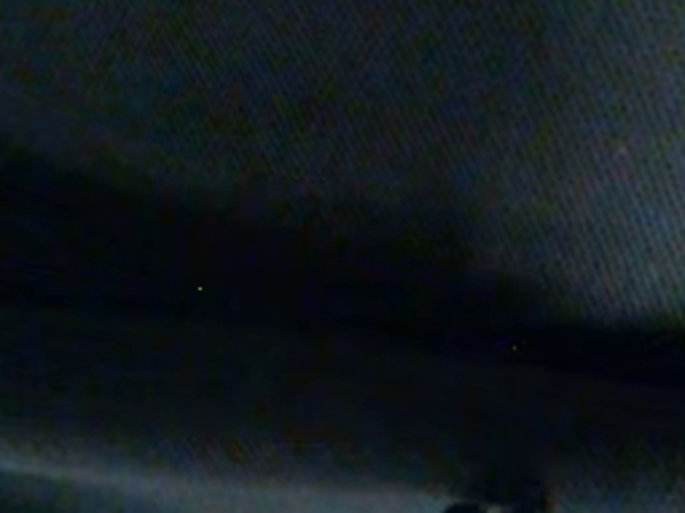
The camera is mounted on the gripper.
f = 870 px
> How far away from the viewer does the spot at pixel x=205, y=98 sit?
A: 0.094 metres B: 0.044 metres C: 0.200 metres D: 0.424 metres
A: 0.094 metres
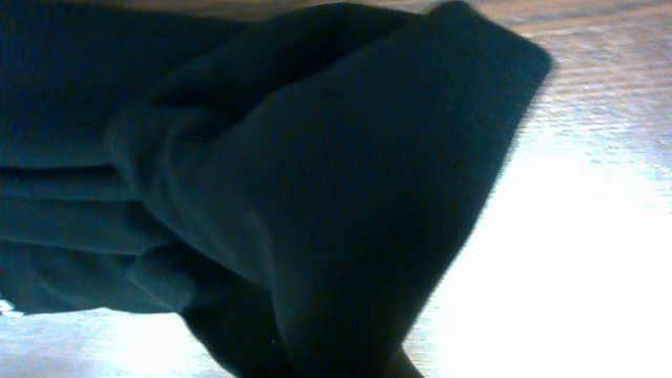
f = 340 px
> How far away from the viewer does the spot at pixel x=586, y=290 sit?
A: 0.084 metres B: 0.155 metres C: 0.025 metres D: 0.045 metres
B: 0.155 metres
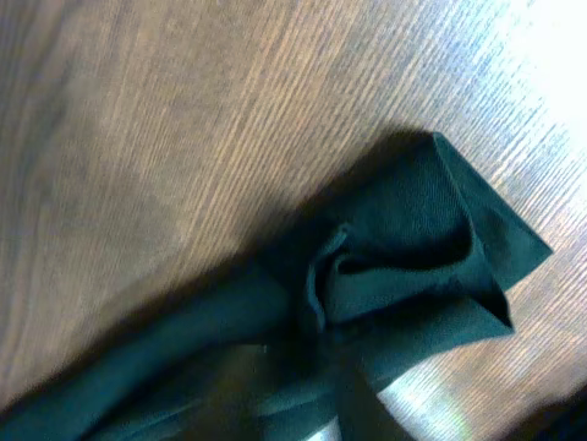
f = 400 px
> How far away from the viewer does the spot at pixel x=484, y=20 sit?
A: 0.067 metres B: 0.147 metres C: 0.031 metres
B: 0.147 metres
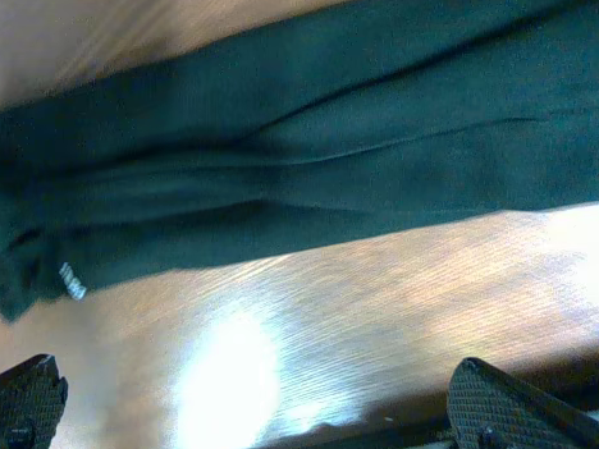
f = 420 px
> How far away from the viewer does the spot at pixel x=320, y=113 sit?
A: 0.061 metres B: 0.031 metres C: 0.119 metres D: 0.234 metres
D: 0.234 metres
